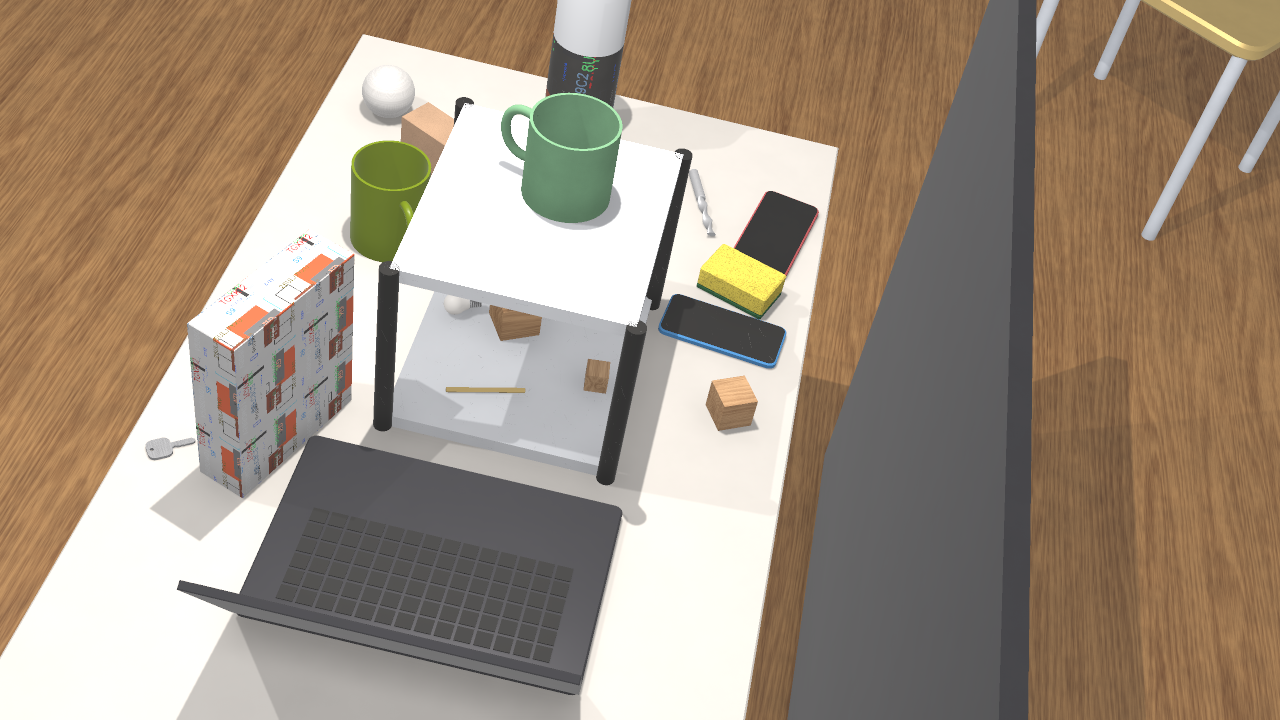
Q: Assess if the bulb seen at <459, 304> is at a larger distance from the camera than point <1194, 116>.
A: Nope.
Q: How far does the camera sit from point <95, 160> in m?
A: I'd say 2.74 meters.
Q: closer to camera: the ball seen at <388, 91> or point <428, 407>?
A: Point <428, 407> is closest.
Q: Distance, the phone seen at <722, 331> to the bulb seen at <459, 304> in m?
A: That's roughly 0.31 meters.
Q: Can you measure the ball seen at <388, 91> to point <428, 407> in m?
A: Straight line: 0.50 meters.
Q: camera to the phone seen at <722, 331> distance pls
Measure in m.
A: It's roughly 1.78 meters from the lens.
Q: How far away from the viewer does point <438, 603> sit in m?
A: It's about 1.46 meters away.
